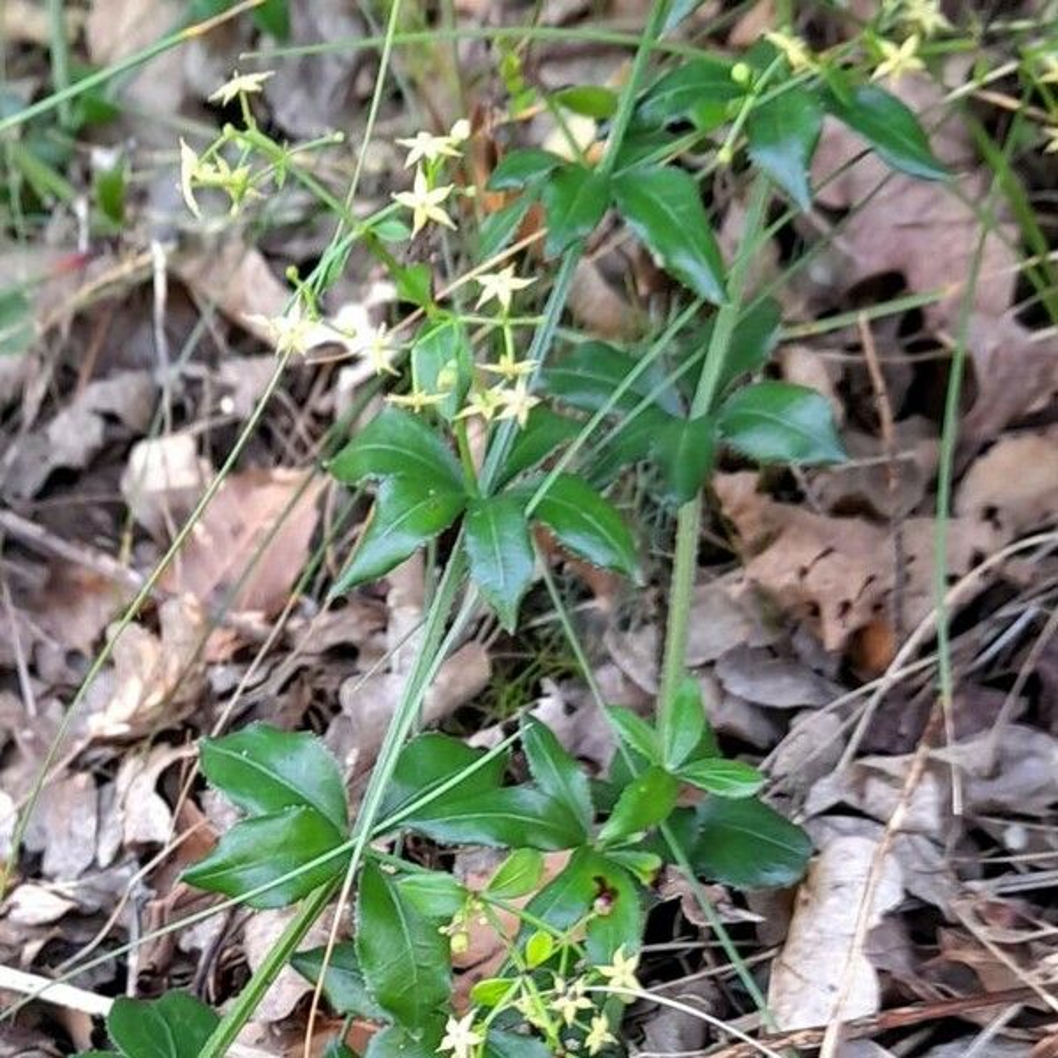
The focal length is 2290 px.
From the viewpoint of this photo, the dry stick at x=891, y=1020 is 297 mm away.
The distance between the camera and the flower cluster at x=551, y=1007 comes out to 279 mm.
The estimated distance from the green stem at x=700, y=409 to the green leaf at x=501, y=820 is 73 mm.
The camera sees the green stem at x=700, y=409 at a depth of 335 mm.
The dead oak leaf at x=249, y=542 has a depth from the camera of 415 mm.
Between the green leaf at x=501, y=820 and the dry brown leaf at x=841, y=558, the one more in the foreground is the green leaf.
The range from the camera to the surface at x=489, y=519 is 304 mm.
